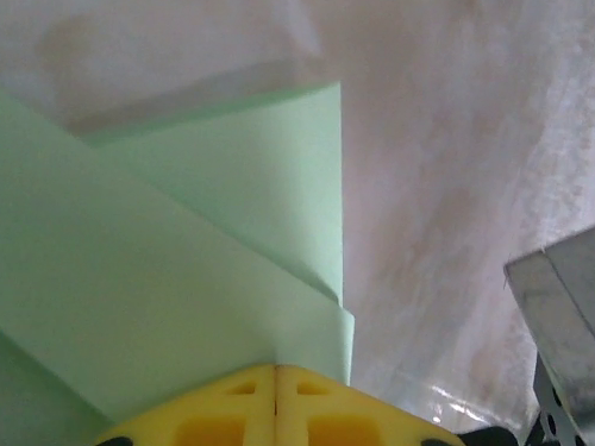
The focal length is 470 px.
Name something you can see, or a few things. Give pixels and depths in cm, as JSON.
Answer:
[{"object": "paper plane", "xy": [137, 275], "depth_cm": 7.1}]

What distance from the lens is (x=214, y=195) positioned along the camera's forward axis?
0.270ft

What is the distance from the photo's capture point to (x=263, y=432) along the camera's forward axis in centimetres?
6.6

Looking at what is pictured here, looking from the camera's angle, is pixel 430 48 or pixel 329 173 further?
pixel 430 48

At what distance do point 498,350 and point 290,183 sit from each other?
22.3 centimetres

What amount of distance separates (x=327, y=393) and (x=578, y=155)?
329mm

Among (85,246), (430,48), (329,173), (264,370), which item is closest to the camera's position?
(85,246)

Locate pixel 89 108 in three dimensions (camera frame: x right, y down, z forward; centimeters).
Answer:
(-2.9, -1.6, 6.4)

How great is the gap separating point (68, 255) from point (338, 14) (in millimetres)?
75

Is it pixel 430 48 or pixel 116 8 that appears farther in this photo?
pixel 430 48

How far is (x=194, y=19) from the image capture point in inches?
2.92

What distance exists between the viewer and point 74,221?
0.062m

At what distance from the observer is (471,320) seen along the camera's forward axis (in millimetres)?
221

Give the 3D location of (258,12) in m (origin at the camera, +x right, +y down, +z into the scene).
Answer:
(-0.007, -0.038, 0.084)

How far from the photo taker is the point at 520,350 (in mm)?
315

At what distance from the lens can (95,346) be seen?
0.068 meters

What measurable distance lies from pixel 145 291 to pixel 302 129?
0.152 ft

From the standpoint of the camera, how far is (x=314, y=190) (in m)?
0.104
